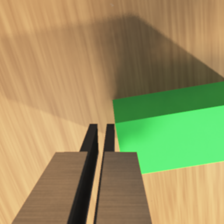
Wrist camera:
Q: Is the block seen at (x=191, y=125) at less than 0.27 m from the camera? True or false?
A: true
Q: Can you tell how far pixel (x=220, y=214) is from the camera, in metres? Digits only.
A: 0.218
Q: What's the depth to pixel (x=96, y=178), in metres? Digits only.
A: 0.196
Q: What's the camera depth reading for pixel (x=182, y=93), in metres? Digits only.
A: 0.152
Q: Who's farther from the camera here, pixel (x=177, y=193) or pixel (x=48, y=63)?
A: pixel (x=177, y=193)
